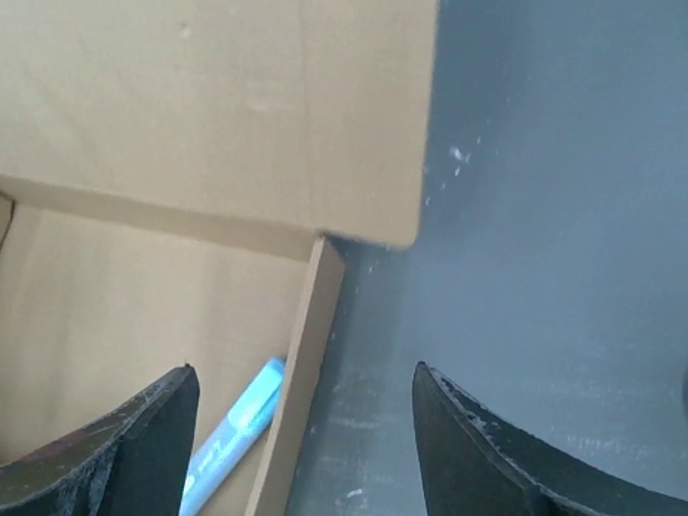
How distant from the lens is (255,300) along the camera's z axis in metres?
0.361

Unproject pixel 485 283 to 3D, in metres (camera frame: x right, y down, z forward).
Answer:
(0.081, 0.015, 0.336)

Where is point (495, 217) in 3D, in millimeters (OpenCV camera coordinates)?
(88, -23, 344)

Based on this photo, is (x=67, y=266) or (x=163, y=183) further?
(x=67, y=266)

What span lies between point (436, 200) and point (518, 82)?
0.087 meters

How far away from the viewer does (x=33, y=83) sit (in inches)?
11.50

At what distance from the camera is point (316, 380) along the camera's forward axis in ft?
1.108

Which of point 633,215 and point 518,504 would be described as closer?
point 518,504

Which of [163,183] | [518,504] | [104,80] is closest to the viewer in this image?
[518,504]

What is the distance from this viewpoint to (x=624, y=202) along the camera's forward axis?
33.1 centimetres

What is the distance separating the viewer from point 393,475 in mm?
320

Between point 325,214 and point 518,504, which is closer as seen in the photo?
point 518,504

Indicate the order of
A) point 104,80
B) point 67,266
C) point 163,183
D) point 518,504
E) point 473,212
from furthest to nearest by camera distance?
point 67,266, point 473,212, point 163,183, point 104,80, point 518,504

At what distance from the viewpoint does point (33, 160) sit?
328mm

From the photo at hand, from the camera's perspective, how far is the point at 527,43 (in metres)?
0.365

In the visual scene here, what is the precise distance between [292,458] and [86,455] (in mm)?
252

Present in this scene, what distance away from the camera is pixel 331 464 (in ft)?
1.078

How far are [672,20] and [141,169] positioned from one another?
31.2cm

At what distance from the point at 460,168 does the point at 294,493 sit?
0.708ft

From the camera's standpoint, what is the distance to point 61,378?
0.375 metres

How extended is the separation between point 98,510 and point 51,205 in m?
0.372

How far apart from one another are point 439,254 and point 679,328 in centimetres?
13.2

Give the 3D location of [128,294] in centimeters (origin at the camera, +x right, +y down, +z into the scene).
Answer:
(-14.4, 2.4, 38.0)
